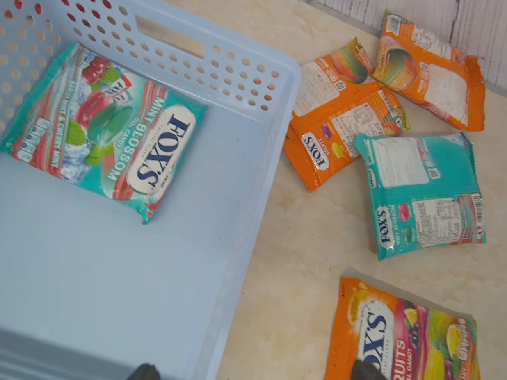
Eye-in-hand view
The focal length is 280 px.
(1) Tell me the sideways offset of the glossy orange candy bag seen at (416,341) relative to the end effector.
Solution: 15.7 cm to the right
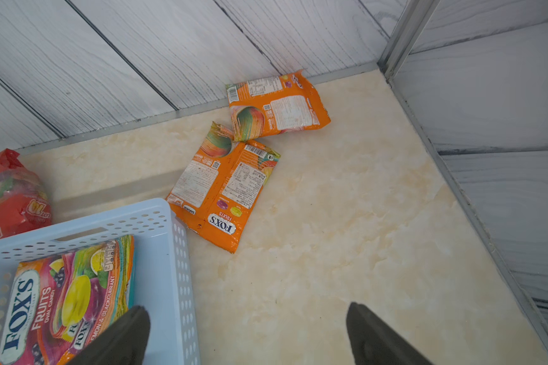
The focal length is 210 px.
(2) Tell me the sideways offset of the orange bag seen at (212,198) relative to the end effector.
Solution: 5.9 cm to the left
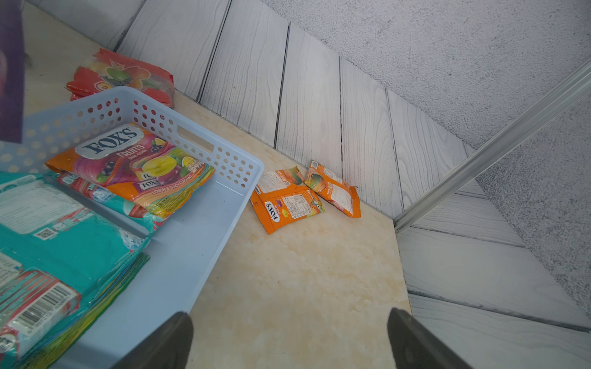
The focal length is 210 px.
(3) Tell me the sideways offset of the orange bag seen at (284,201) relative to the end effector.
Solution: 1.8 cm to the left
